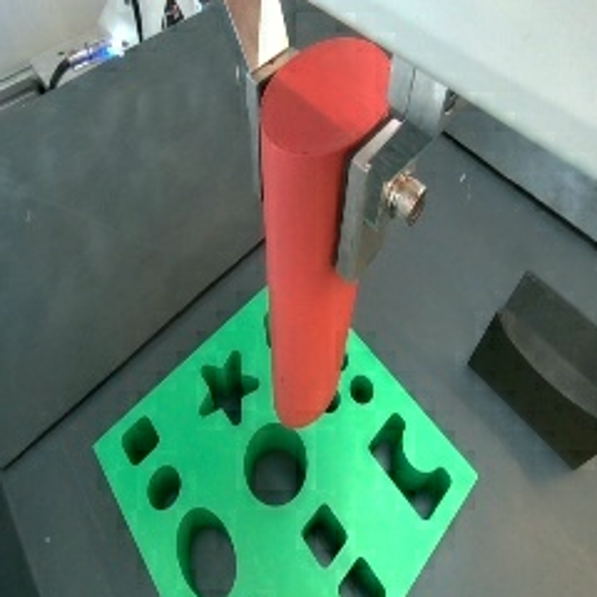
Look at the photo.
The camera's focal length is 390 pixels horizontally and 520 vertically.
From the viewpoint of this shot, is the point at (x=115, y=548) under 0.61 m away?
Yes
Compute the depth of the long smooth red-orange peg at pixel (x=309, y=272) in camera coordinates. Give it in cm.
14.1
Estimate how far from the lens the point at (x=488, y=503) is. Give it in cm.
36.0
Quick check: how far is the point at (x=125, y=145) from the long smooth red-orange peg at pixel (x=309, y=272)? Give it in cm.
33.1
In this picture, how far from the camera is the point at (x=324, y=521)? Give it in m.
0.333
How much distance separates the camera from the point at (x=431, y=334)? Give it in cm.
44.1
